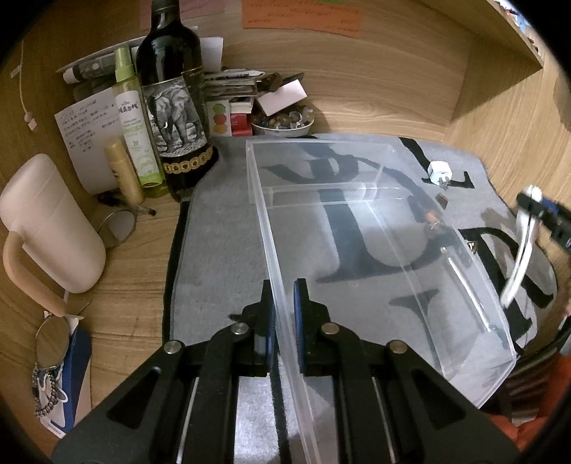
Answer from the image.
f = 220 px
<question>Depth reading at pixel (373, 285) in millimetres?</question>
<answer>193mm.</answer>
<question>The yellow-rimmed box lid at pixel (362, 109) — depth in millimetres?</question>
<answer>I can't find the yellow-rimmed box lid in this picture.</answer>
